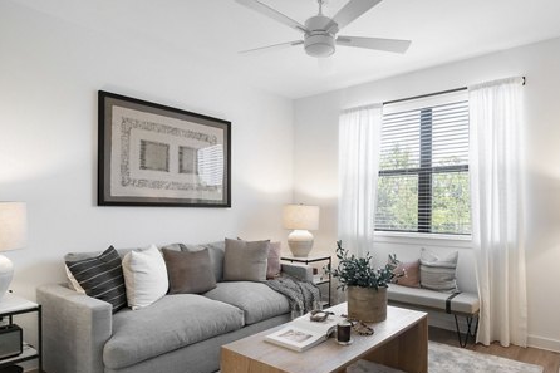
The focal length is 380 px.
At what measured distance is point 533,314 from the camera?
307 centimetres

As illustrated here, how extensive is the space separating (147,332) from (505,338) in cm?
289

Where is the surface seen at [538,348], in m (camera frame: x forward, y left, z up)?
(3.00, -2.21, -1.39)

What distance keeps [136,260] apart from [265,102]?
2632 mm

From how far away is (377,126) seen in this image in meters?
4.18

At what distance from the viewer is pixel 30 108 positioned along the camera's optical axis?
2954mm

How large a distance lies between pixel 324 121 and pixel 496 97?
6.57 feet

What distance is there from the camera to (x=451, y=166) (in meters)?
3.71

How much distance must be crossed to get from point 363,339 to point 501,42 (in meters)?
2.80

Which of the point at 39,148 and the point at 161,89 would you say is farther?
the point at 161,89

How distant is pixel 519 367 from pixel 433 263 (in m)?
1.11

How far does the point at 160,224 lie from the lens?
3.65 meters

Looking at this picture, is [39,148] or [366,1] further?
[39,148]

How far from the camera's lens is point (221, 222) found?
4.18 metres

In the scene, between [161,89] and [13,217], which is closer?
[13,217]

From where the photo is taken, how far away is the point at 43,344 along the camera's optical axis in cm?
276

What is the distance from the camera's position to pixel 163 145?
3.65 metres

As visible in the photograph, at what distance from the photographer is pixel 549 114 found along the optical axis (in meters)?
3.08

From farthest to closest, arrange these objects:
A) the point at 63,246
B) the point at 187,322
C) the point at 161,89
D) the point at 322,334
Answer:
the point at 161,89 > the point at 63,246 > the point at 187,322 > the point at 322,334

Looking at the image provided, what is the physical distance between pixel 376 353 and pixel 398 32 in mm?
2544

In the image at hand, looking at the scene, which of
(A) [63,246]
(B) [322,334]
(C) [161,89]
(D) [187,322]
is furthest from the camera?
(C) [161,89]

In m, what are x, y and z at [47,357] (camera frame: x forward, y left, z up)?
(2.70, 1.60, -1.19)

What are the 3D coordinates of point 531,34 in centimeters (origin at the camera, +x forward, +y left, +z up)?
(305, -209, 125)
